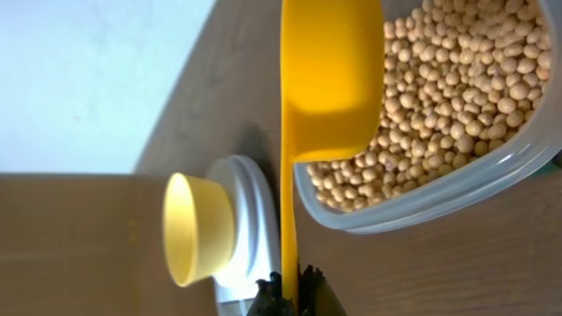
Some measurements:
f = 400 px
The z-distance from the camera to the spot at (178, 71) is 29.5 in.
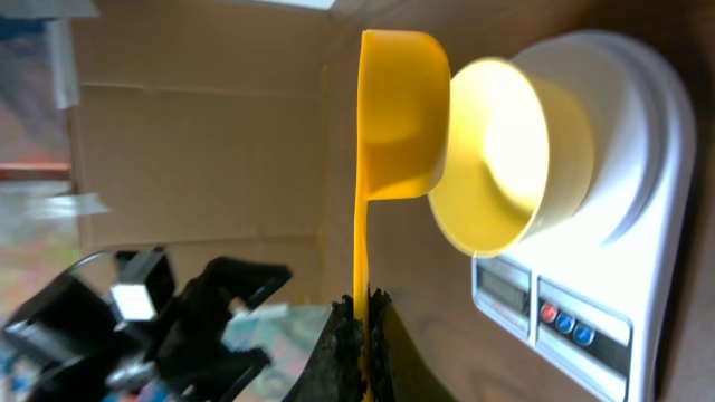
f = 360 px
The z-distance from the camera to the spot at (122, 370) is 12.8 in.
